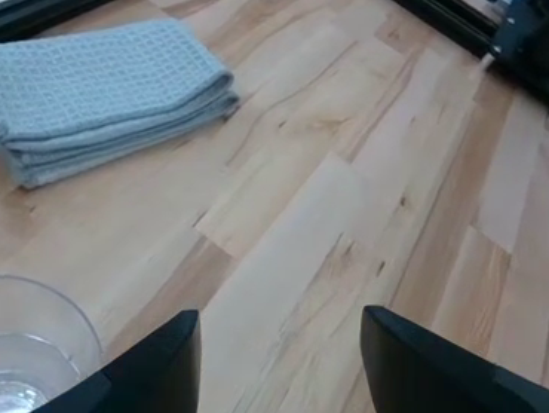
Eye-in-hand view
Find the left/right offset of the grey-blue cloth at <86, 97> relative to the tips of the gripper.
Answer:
For the grey-blue cloth at <86, 97>: 110 mm left.
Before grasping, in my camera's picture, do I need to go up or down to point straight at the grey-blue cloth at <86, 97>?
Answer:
Up, toward the grey-blue cloth at <86, 97>.
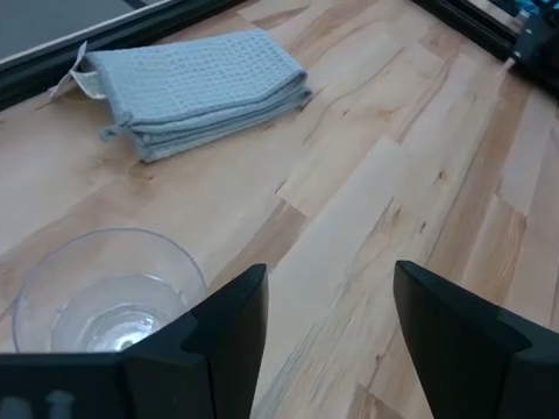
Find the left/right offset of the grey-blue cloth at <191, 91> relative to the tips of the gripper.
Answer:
For the grey-blue cloth at <191, 91>: 97 mm left.
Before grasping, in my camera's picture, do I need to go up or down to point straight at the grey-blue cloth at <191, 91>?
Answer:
Up, toward the grey-blue cloth at <191, 91>.
